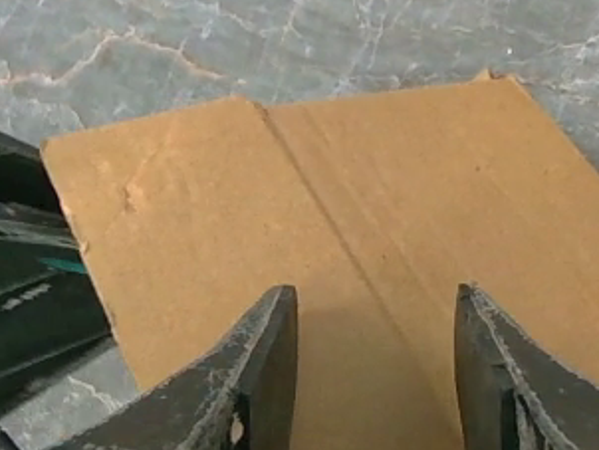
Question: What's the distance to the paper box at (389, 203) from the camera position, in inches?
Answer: 7 inches

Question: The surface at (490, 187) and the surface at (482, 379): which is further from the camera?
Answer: the surface at (490, 187)

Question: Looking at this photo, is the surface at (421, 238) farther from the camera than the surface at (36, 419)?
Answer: no

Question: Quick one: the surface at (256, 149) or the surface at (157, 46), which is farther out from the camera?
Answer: the surface at (157, 46)

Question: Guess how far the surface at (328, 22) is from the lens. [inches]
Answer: 13 inches

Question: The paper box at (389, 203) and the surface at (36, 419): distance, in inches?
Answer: 9 inches

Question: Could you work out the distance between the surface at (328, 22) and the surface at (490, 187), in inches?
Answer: 6 inches

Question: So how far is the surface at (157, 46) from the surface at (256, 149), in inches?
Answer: 9 inches

